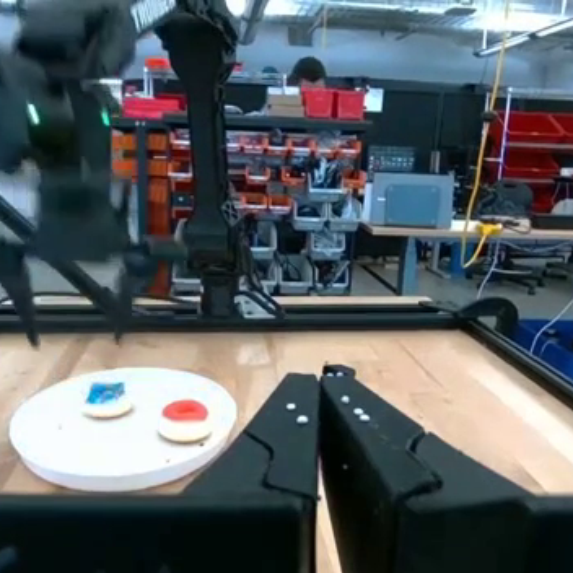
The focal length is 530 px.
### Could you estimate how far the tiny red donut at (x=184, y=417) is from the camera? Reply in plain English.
The distance from the camera to the tiny red donut at (x=184, y=417) is 45.8cm.

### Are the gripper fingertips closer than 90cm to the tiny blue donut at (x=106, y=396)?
Yes

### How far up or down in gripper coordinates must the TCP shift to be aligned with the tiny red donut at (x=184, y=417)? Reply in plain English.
The gripper's vertical error to the tiny red donut at (x=184, y=417), expressed in its own frame, is 20.5cm down.

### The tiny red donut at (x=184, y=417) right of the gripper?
No

